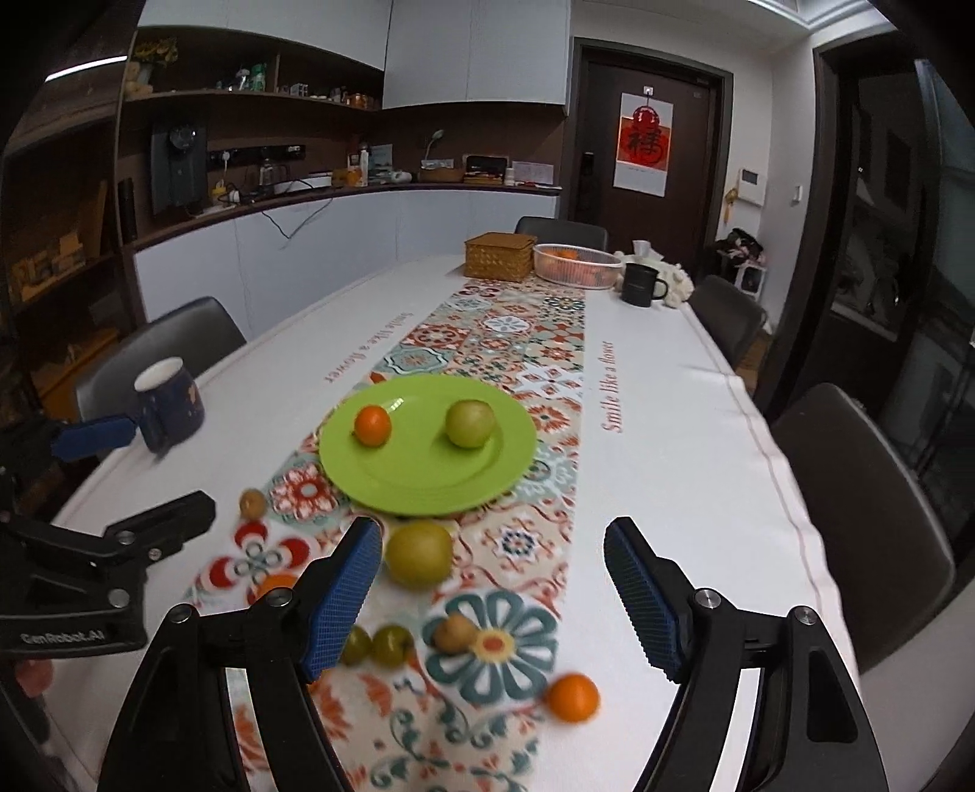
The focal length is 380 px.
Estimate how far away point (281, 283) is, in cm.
118.5
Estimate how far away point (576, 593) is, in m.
0.259
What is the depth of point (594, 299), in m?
0.857
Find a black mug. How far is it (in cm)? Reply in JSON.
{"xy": [170, 405], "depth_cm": 32.6}
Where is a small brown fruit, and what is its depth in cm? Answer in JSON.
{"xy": [455, 633], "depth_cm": 20.8}
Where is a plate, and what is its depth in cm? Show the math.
Location: (418, 474)
Edge pixels: (319, 445), (535, 445)
Span in pixels = 535 - 319 = 216 px
True span: about 21.6 cm
Depth = focal length * true span / span in pixels = 380 * 21.6 / 216 = 38.0 cm
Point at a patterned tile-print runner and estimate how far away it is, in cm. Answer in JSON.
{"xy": [434, 724], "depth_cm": 17.2}
